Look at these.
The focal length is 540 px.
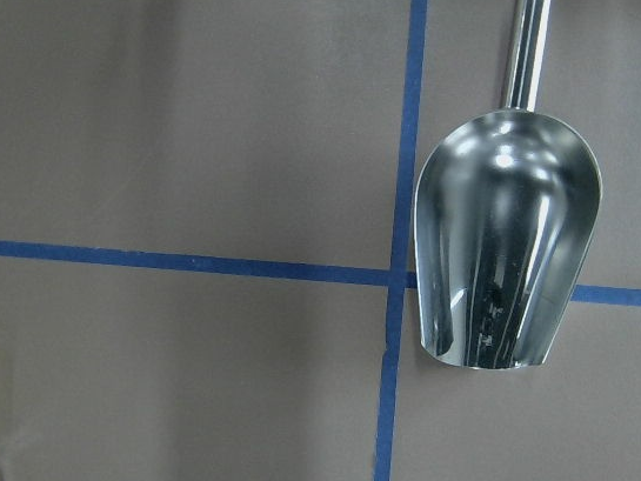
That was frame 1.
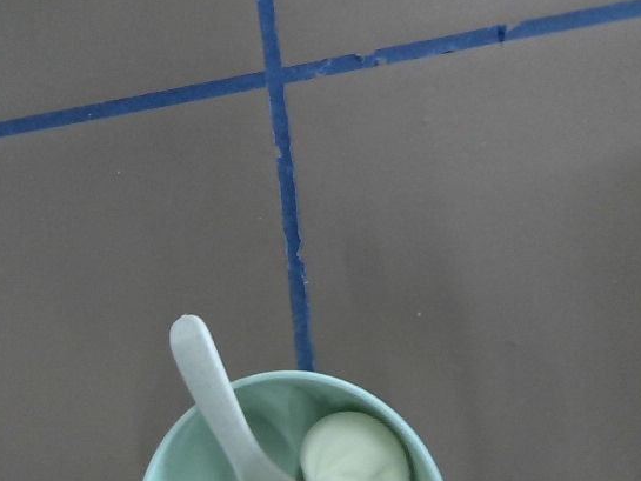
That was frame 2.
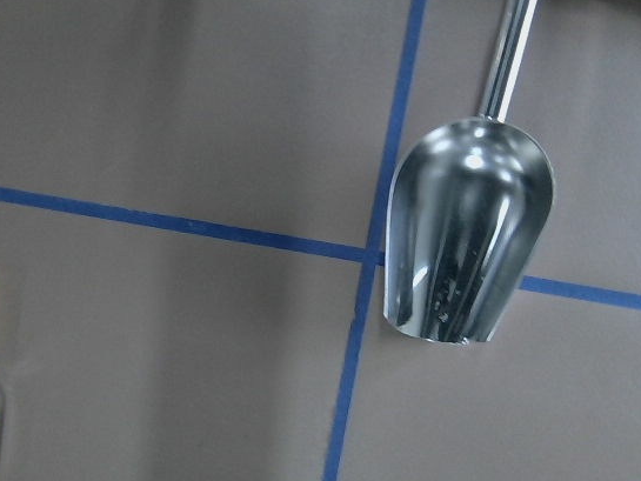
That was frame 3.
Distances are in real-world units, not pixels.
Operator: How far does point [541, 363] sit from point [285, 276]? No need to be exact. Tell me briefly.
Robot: approx 184 mm
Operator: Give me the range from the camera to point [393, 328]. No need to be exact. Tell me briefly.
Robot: About 371 mm from the camera.
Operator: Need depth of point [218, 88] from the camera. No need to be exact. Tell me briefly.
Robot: Approximately 378 mm.
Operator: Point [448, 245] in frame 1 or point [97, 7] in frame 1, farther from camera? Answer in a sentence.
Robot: Point [97, 7] in frame 1 is the more distant one.
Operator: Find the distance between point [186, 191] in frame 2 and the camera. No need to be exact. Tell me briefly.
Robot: About 318 mm.
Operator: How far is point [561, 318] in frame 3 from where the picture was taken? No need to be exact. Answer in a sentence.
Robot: Its depth is about 364 mm.
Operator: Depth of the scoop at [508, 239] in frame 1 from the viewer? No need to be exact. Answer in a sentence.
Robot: The scoop at [508, 239] in frame 1 sits about 295 mm away.
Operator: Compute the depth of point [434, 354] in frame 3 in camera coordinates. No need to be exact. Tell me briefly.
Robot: 369 mm.
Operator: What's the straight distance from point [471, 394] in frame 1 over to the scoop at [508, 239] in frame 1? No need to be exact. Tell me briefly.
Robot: 99 mm
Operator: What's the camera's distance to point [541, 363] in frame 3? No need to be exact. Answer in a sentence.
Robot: It's roughly 365 mm from the lens.
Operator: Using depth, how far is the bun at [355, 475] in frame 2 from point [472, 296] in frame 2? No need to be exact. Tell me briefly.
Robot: roughly 108 mm
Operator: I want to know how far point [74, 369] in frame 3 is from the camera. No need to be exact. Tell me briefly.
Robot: 385 mm, roughly.
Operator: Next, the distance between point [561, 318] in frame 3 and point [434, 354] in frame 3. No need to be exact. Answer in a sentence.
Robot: I'd say 89 mm.
